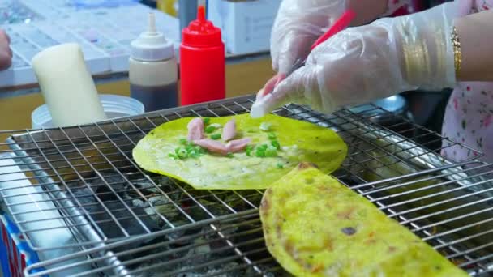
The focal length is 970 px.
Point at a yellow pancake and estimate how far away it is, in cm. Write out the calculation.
Pixel: (242, 163)
Opposite edges: (135, 159), (345, 147)
Apparent size = sqrt((345 - 135)^2 + (159 - 147)^2) = 210 px
Real size: about 23.8 cm
Depth = focal length * real size / apparent size = 970 * 23.8 / 210 = 109.9 cm
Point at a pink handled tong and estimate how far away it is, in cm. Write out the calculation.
Pixel: (325, 36)
Opposite edges: (270, 91), (353, 11)
Apparent size = sqrt((353 - 270)^2 + (91 - 11)^2) = 115 px
Real size: about 13.8 cm
Depth = focal length * real size / apparent size = 970 * 13.8 / 115 = 116.4 cm
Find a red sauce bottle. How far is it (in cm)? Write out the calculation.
Pixel: (202, 62)
Opposite edges: (201, 102), (202, 6)
Apparent size = sqrt((202 - 201)^2 + (102 - 6)^2) = 96 px
Real size: about 12.3 cm
Depth = focal length * real size / apparent size = 970 * 12.3 / 96 = 124.3 cm
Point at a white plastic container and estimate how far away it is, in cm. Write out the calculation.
Pixel: (109, 108)
Opposite edges: (31, 118), (142, 104)
Apparent size = sqrt((142 - 31)^2 + (118 - 104)^2) = 112 px
Real size: about 14.5 cm
Depth = focal length * real size / apparent size = 970 * 14.5 / 112 = 125.6 cm
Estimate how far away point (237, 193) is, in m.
1.026
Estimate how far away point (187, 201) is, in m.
1.027
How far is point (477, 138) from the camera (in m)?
1.216
